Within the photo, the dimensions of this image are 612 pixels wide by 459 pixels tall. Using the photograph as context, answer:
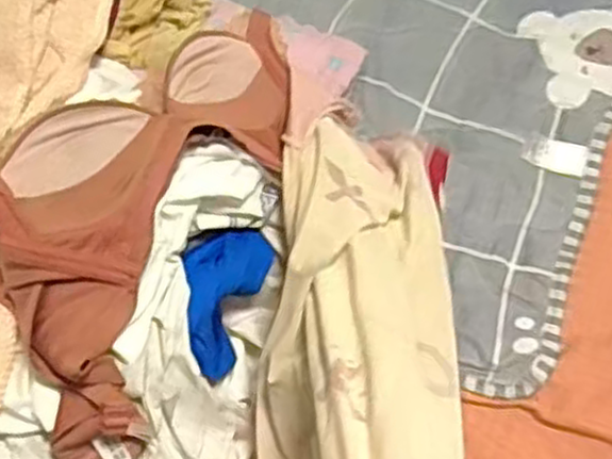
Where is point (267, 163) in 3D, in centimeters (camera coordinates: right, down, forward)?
(-3.5, -5.9, 72.2)

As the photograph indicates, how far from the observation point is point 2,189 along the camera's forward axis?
0.62 meters

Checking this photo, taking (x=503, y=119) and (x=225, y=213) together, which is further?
(x=503, y=119)

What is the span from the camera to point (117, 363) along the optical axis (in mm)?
612

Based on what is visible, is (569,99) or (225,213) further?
(569,99)

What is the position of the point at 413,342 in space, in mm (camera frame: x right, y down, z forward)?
(77, 82, 609)

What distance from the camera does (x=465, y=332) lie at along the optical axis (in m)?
0.85

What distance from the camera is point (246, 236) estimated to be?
71.3cm

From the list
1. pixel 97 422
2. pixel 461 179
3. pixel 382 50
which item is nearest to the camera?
pixel 97 422

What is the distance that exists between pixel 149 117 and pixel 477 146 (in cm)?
45.4

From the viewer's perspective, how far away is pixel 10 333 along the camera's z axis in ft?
2.05

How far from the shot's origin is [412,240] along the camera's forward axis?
29.10 inches

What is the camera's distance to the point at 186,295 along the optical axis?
25.75 inches

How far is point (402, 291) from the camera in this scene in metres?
0.66

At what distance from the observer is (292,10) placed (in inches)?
42.75

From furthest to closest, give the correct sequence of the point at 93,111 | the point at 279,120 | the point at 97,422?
the point at 279,120 > the point at 93,111 > the point at 97,422

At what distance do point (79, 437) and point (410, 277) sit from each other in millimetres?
297

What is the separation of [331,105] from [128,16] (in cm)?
29.1

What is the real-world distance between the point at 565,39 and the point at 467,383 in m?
0.49

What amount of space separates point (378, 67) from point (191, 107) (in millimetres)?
399

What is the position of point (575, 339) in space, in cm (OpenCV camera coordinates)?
(26.9, 11.0, 87.0)

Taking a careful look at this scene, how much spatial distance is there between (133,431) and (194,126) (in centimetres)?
24.9

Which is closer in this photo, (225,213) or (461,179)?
(225,213)
